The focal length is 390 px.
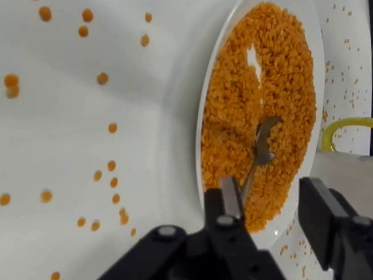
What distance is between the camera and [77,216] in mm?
159

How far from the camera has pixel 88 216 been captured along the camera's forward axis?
16.4 cm

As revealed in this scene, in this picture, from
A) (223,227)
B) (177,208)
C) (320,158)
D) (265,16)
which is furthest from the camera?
(320,158)

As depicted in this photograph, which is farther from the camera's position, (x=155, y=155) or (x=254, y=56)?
(x=254, y=56)

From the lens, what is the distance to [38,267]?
147 millimetres

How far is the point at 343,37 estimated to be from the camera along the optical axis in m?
0.414

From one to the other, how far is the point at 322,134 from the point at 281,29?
17.3cm

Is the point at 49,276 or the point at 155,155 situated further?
the point at 155,155

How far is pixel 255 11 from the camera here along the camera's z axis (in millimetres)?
234

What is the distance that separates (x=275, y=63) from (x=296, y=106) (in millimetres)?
44

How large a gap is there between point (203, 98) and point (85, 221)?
0.079m

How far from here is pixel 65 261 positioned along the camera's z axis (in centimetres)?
15.7

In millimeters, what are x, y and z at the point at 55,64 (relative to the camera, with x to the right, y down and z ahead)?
(-47, -27, 142)

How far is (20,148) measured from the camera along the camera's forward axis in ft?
0.443

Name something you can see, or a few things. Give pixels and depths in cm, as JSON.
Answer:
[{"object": "fork", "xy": [262, 145], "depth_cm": 25.9}, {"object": "white plate", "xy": [309, 14], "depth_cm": 28.6}]

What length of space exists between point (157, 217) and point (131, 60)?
82mm

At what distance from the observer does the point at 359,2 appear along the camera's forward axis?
0.437 m

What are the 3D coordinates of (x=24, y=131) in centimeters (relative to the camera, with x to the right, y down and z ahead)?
(-5.6, -0.3, 13.5)
